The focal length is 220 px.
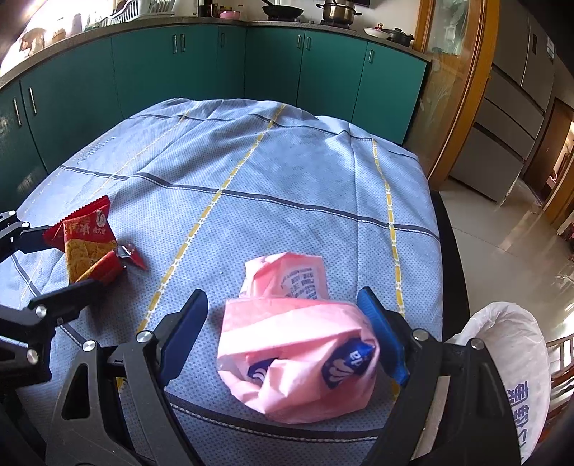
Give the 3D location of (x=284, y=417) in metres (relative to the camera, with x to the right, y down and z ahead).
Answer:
(0.000, 0.065, 0.057)

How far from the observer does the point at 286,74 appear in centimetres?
128.2

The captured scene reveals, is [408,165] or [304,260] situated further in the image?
[408,165]

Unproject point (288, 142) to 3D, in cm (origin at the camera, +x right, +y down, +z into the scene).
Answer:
(0.6, -11.4, 26.5)

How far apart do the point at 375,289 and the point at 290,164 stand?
0.506ft

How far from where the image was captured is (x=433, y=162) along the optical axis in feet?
2.94

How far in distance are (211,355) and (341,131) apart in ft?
1.02

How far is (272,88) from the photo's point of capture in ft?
4.54

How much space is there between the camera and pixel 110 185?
0.623ft

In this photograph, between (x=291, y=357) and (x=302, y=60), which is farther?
(x=302, y=60)

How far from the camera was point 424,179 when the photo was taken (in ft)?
0.82

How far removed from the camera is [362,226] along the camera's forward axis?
17.8 centimetres

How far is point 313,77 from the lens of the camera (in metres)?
1.25

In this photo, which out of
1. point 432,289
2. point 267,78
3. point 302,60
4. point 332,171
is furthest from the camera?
point 267,78

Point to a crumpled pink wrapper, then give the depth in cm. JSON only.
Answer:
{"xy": [294, 341], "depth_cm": 6.3}

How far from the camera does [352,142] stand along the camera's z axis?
27.5cm

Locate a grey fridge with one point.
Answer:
(509, 108)

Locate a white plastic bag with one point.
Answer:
[509,362]

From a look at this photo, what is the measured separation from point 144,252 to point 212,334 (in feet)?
0.27

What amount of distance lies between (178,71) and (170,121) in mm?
805
